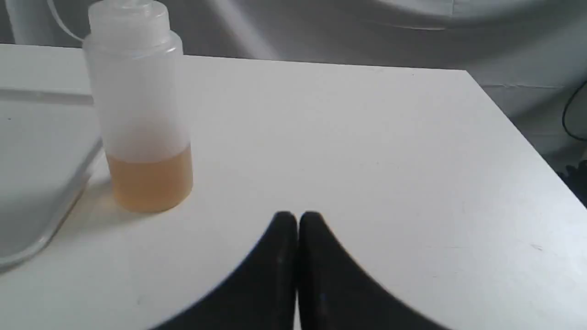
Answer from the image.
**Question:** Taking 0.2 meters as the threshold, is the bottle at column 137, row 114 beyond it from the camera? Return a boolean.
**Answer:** true

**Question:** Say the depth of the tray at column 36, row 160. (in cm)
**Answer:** 41.0 centimeters

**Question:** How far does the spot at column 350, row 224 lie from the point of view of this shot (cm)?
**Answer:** 38.6 centimeters

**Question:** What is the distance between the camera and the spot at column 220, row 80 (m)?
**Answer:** 0.601 meters

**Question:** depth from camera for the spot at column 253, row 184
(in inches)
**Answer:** 16.5 inches

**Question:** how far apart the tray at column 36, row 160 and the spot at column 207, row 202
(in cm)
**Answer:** 17.9 centimeters

